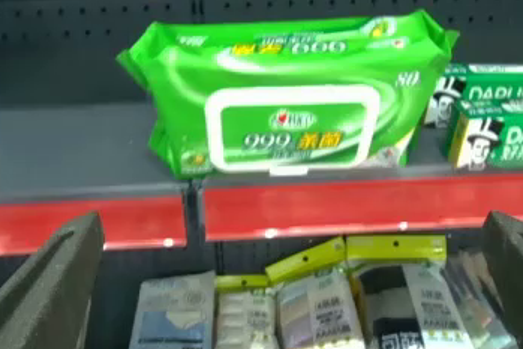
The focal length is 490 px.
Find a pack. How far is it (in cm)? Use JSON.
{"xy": [291, 96], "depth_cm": 31.8}
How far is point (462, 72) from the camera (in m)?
0.406
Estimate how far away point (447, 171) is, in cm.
37.9
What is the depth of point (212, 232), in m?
0.391
